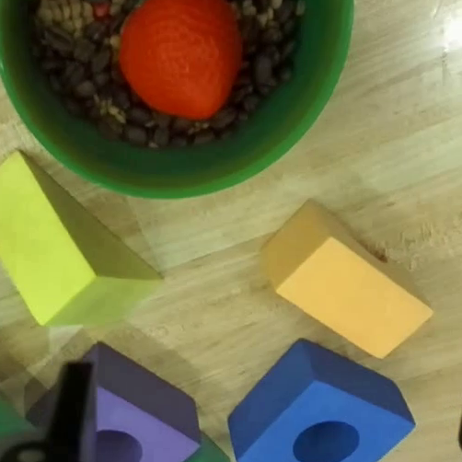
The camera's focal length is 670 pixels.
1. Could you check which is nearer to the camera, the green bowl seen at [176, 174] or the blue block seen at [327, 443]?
The green bowl.
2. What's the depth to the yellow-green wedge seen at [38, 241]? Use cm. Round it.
Approx. 30 cm.
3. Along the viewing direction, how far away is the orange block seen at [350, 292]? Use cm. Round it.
Approx. 32 cm.
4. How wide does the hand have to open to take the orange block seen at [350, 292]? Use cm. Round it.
Approx. 4 cm.
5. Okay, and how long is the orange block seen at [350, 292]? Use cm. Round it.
Approx. 8 cm.
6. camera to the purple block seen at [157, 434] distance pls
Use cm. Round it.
Approx. 37 cm.
